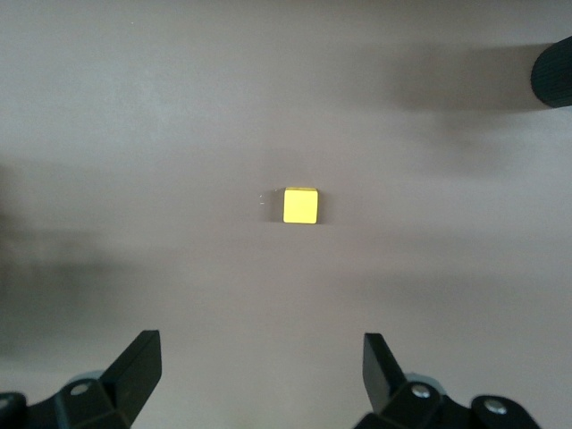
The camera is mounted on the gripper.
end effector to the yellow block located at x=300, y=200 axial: 35.0 cm.
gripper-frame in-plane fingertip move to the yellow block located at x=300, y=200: Right: 3.2 cm, then up: 4.2 cm.
